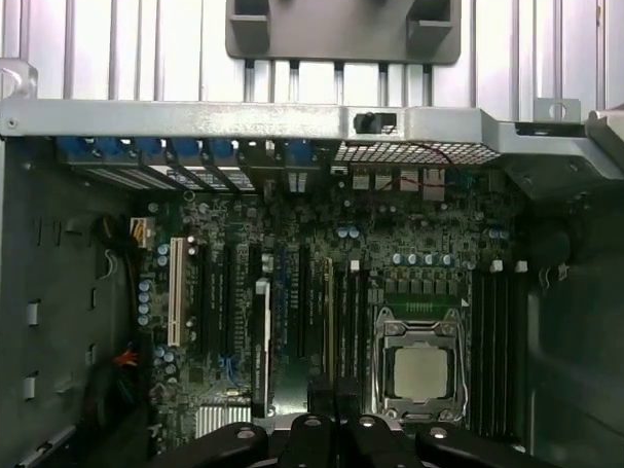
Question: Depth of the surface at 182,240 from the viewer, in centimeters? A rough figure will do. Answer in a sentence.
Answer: The z-distance from the camera to the surface at 182,240 is 32 centimeters.

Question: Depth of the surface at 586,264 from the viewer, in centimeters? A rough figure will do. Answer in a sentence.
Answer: The z-distance from the camera to the surface at 586,264 is 27 centimeters.

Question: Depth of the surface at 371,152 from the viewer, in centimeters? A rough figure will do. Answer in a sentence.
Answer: The z-distance from the camera to the surface at 371,152 is 28 centimeters.

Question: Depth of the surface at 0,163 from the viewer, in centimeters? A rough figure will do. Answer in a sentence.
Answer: The z-distance from the camera to the surface at 0,163 is 19 centimeters.

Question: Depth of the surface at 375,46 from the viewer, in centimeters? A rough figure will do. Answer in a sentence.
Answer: The z-distance from the camera to the surface at 375,46 is 36 centimeters.

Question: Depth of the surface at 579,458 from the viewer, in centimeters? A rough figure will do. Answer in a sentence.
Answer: The z-distance from the camera to the surface at 579,458 is 27 centimeters.

